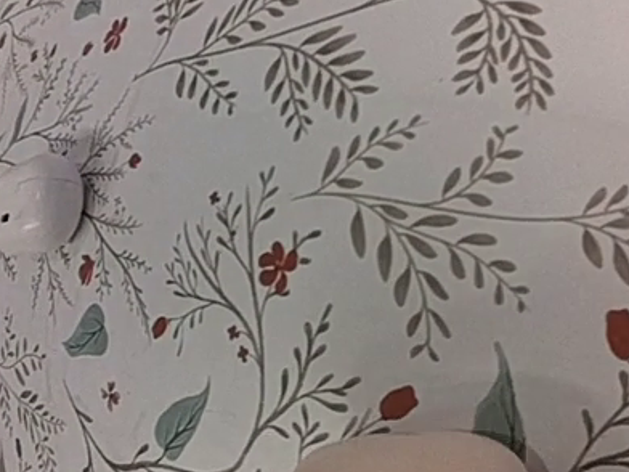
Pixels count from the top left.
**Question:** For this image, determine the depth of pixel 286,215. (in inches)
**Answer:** Its depth is about 5.6 in.

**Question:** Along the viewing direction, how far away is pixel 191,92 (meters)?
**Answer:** The camera is 0.174 m from pixel 191,92.

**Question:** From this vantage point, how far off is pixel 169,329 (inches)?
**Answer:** Roughly 6.5 in.

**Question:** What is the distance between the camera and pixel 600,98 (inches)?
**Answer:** 3.9 in.

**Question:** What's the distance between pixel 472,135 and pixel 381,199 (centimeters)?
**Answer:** Best guess: 2.6 cm.

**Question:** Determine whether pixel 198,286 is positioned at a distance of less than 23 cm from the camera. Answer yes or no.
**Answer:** Yes.

